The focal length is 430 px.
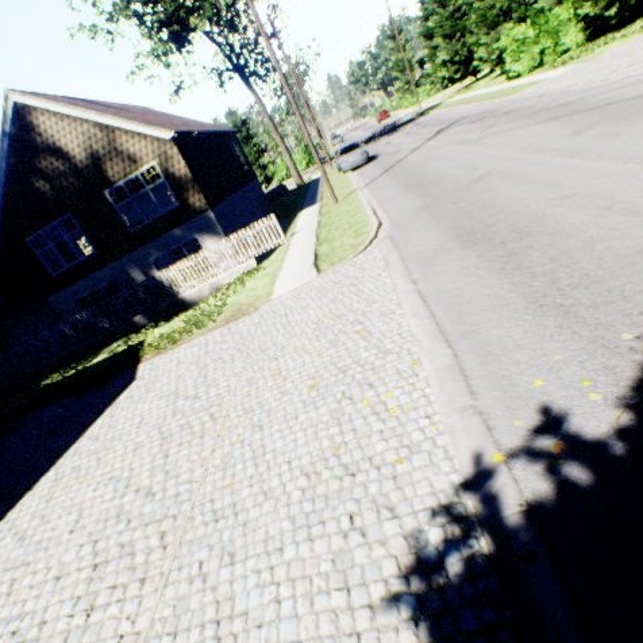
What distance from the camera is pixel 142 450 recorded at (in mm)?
7100

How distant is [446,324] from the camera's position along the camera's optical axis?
636 centimetres

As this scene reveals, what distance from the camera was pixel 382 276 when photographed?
9.33m

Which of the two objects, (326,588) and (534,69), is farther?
(534,69)

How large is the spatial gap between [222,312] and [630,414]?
10.8 m

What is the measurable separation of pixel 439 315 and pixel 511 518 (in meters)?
3.79

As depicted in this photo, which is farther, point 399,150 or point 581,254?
point 399,150

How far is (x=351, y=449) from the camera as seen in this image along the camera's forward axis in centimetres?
471

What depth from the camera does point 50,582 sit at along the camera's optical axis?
492 centimetres

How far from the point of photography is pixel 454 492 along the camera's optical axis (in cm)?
369

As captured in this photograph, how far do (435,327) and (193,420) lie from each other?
168 inches

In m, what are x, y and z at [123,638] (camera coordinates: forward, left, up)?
(3.73, 1.88, -3.01)

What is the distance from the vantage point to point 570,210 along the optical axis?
8071 mm

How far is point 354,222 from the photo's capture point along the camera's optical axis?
15231 millimetres

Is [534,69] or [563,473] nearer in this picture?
[563,473]

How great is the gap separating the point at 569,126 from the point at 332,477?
1357 centimetres

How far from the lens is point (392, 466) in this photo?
13.9 ft

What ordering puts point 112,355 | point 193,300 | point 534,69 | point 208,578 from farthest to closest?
point 534,69, point 193,300, point 112,355, point 208,578

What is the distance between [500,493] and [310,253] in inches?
450

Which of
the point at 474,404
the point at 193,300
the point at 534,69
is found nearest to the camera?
the point at 474,404

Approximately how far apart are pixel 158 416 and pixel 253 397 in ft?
7.91

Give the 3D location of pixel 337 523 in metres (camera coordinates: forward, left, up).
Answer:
(3.85, -0.14, -1.87)

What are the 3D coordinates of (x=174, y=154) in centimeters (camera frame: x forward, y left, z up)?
(1932, 650, 726)
